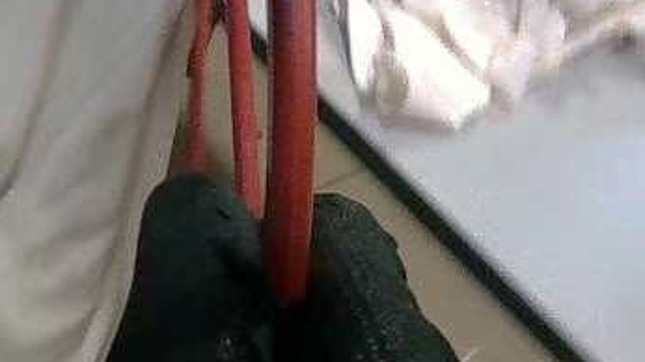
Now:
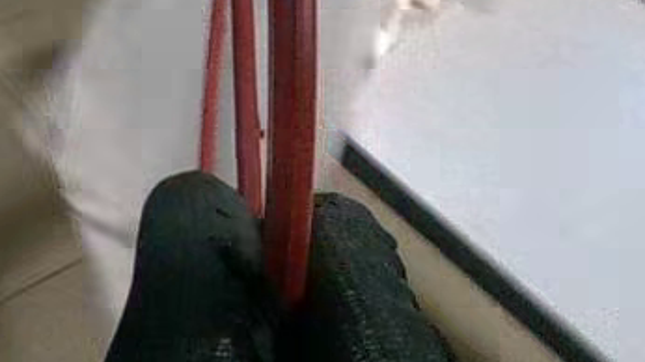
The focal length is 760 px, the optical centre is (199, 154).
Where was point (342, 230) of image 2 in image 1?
on the gripper
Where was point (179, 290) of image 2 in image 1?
on the gripper
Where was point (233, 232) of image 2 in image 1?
on the gripper
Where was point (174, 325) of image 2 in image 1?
on the gripper
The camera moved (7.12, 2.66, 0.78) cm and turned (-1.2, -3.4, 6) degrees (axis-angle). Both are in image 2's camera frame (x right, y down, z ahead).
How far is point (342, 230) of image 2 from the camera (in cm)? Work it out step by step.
In image 1: it moves with the camera, so can't triangulate
Estimated depth ~ 7.7 cm
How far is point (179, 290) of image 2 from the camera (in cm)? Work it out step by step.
In image 1: it moves with the camera, so can't triangulate
Estimated depth ~ 6.7 cm
